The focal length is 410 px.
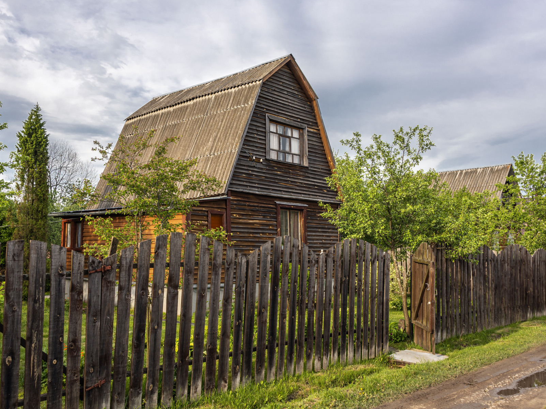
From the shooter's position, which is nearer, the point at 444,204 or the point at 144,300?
the point at 144,300

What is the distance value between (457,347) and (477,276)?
2196 mm

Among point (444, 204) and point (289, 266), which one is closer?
point (289, 266)

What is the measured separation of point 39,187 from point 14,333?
1643 cm

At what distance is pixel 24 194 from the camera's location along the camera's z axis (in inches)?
707

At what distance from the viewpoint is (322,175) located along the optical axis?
1721 centimetres

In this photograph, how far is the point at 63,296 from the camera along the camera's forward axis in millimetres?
4036

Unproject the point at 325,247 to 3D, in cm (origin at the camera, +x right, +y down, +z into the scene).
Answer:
(221, 181, 1722)

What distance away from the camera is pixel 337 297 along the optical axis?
6.66 metres

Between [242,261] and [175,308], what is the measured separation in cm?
102

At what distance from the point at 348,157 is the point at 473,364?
16.5 feet

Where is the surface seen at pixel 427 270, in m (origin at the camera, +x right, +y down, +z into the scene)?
(3.08, 1.30, 8.09)

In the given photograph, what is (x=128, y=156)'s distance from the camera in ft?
22.5

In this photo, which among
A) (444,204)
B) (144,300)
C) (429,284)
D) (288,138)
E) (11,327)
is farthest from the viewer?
(288,138)

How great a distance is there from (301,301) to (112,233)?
310cm

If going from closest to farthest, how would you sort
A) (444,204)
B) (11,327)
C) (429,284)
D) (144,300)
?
(11,327) → (144,300) → (429,284) → (444,204)

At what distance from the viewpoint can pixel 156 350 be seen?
15.4 ft

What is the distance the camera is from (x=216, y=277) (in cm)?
493

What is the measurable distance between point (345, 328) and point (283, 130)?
416 inches

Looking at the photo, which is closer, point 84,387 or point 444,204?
point 84,387

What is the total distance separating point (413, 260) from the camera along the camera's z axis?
8499mm

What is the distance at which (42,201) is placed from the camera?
18.2 m

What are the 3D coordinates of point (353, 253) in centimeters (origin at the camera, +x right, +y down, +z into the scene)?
(137, 83, 697)
